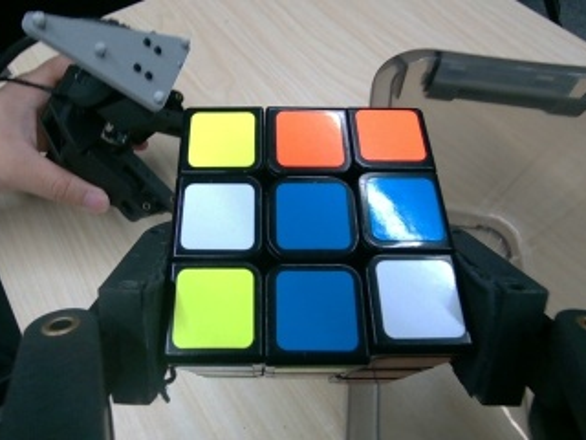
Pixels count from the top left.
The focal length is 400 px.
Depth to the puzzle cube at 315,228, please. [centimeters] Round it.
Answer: 8 cm
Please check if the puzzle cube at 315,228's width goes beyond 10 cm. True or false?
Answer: False
